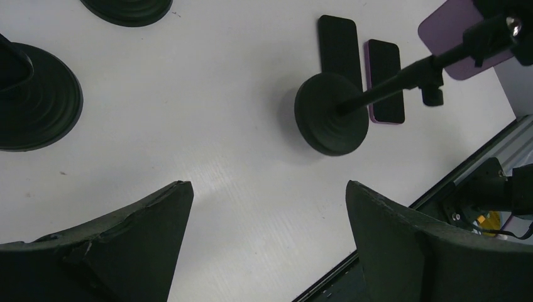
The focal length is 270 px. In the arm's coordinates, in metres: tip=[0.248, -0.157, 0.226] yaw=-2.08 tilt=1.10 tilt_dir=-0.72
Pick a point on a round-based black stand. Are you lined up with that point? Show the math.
Round-based black stand: at (41, 105)
Going straight down, the gripper lands at: (206, 196)
Offset right in the image ~ -0.177 m
Offset up in the image ~ 0.091 m
Image right, in the arm's axes = (cos(yaw), sin(yaw)) = (cos(-2.08), sin(-2.08)) = (-0.487, -0.873)
Image up, in the arm's axes = (-sin(yaw), cos(yaw)) = (0.873, -0.487)
Move = offset right * image right + offset up * image up = -0.177 * (-0.487, -0.873) + 0.091 * (0.873, -0.487) = (0.166, 0.110) m
Goal = tip + move = (0.248, -0.157) + (0.166, 0.110) = (0.414, -0.047) m
Distance to move = sqrt(0.166**2 + 0.110**2) = 0.199 m
Lined up (within 0.02 m)? 0.199 >= 0.02, so no
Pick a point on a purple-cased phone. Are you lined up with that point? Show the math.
Purple-cased phone: at (456, 16)
Going straight down, the gripper lands at: (206, 196)
Offset right in the image ~ 0.169 m
Offset up in the image ~ 0.148 m
Image right, in the arm's axes = (cos(yaw), sin(yaw)) = (cos(-2.08), sin(-2.08)) = (-0.487, -0.873)
Image up, in the arm's axes = (-sin(yaw), cos(yaw)) = (0.873, -0.487)
Move = offset right * image right + offset up * image up = 0.169 * (-0.487, -0.873) + 0.148 * (0.873, -0.487) = (0.047, -0.220) m
Goal = tip + move = (0.248, -0.157) + (0.047, -0.220) = (0.295, -0.377) m
Distance to move = sqrt(0.047**2 + (-0.220)**2) = 0.225 m
Lined up (within 0.02 m)? 0.225 >= 0.02, so no
